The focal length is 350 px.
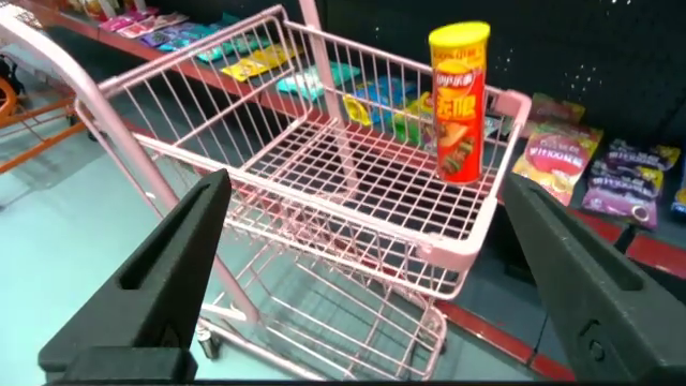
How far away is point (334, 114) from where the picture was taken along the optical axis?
28.37 inches

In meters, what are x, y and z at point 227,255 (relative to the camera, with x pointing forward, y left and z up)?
(1.156, 0.375, -0.182)

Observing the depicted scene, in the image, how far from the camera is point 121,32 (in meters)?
1.252

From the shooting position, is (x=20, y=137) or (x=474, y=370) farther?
(x=20, y=137)

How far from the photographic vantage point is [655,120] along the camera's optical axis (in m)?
0.720

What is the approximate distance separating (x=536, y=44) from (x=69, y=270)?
1573mm

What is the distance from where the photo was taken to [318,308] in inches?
40.40

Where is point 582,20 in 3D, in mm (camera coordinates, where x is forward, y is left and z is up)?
(691, -482, 360)

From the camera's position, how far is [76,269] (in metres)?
1.225

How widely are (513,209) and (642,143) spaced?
2.806 ft

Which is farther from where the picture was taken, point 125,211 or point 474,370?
point 125,211

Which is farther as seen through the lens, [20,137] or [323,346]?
[20,137]

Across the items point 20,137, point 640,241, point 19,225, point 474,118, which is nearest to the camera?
point 474,118

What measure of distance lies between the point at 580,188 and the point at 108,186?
167.7 cm

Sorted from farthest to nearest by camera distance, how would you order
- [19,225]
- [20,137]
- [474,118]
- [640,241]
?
[20,137]
[19,225]
[640,241]
[474,118]

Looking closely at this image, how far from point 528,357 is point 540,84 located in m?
0.651

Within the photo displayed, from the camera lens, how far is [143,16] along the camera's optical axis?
1.324 meters

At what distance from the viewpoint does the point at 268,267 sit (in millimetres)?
1124

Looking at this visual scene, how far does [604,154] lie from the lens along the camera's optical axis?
0.717 m

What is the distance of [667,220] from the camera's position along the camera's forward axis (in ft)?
1.934

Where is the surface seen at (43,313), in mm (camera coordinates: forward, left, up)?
(1116, 952, -360)

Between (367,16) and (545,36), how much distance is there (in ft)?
1.456

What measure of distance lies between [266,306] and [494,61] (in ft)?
2.946
